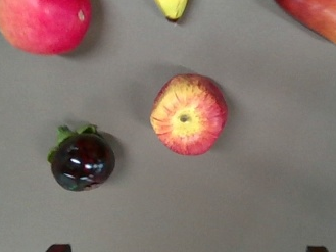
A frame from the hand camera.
### What depth would a depth sensor at the camera report for point [133, 19]?
~0.392 metres

### What's the depth to the fruits at [189, 115]?
~0.345 metres

### Give the depth of point [85, 86] relative to the camera.
~0.421 metres

### Work out which of point [31, 25] and point [240, 155] is closer to the camera.
point [31, 25]

### how far away is point [197, 250] from the camera in this shot
~0.456 metres

### distance the fruits at [189, 115] and point [133, 19]
~0.119 metres

### How far off is point [113, 231] from whoever took this picture?
~0.467 metres

### Tell me if point [140, 23] is beyond 0.18 metres from the camera.
yes

